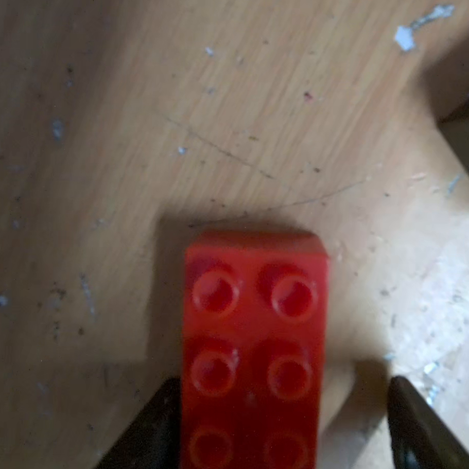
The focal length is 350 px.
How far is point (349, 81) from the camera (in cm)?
8.8
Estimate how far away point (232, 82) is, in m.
0.09
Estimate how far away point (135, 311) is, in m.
0.09
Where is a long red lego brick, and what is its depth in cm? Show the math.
Pixel: (251, 355)
Edge pixels: (183, 365), (323, 369)
Apparent size = sqrt((323 - 183)**2 + (369 - 365)**2) = 140 px
True size ~ 3.0 cm
Depth = focal length * true size / apparent size = 350 * 3.0 / 140 = 7.5 cm
